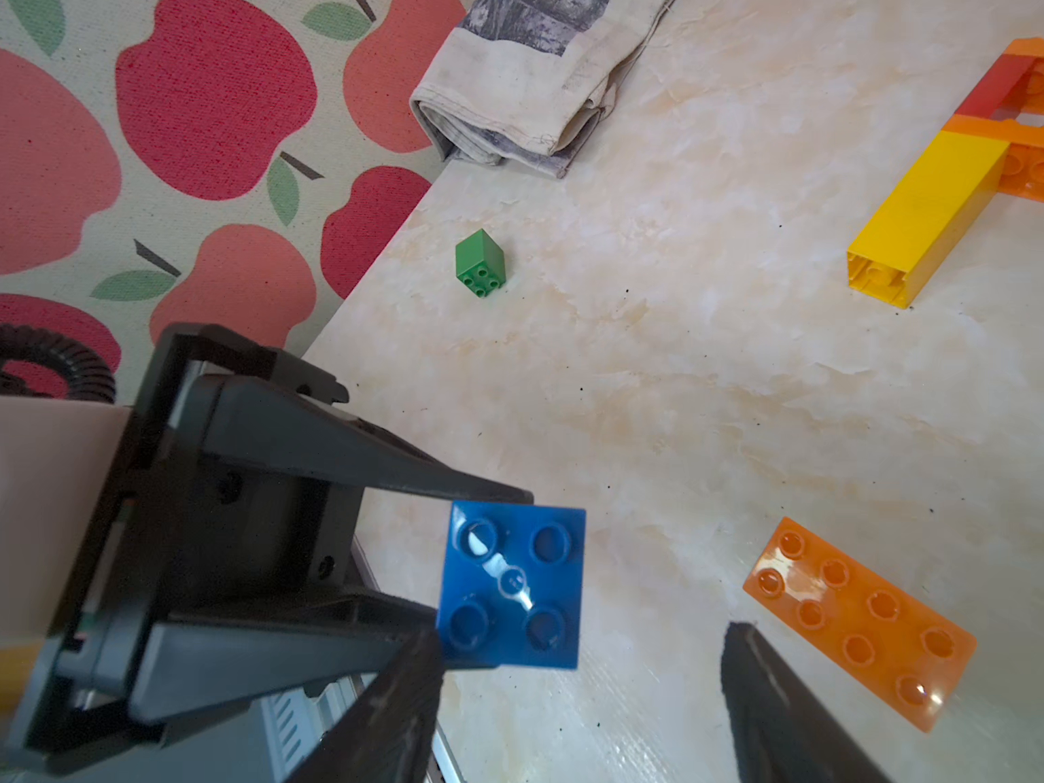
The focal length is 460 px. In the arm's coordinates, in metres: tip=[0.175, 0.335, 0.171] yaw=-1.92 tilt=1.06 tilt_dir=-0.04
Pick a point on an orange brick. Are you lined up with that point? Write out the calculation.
Orange brick: at (858, 622)
Going straight down, the gripper lands at: (580, 654)
Gap right in the picture ≈ 0.053 m
Gap up in the picture ≈ 0.011 m
Picture right, in the arm's axes = (cos(yaw), sin(yaw)) = (cos(-1.92), sin(-1.92)) = (-0.342, -0.940)
Picture up, in the arm's axes = (-sin(yaw), cos(yaw)) = (0.940, -0.342)
Move = gap right × picture right + gap up × picture up = 0.053 × (-0.342, -0.940) + 0.011 × (0.940, -0.342) = (-0.008, -0.054) m
New position = tip + move = (0.175, 0.335) + (-0.008, -0.054) = (0.167, 0.281) m
Length of the move = √((-0.008)² + (-0.054)²) = 0.055 m
Lined up (within 0.02 m)? 0.055 ≥ 0.02, so no
